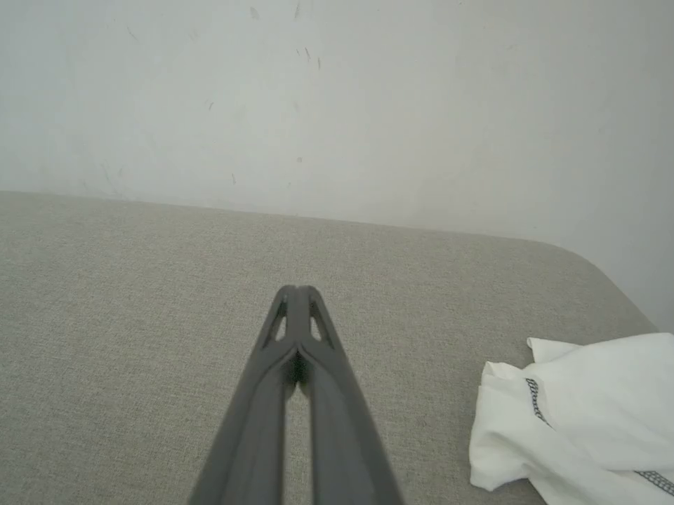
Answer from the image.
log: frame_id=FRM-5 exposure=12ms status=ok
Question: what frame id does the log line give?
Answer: FRM-5

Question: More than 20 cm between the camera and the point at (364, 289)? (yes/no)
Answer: Yes

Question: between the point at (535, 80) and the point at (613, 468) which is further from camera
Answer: point at (535, 80)

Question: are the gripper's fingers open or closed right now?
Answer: the gripper looks closed, with its finger tips together.

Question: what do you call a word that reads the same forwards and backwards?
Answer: a palindrome

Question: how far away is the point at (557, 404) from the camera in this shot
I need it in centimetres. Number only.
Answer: 23.9

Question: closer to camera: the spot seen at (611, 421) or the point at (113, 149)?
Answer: spot seen at (611, 421)

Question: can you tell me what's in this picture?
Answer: a dark gripper reaches over a grey fabric-like surface with a crumpled white cloth with dark patterned trim on the right and a scuffed pale wall behind.

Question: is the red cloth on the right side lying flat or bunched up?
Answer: the cloth on the right is actually white, not red, and it's loosely bunched up.

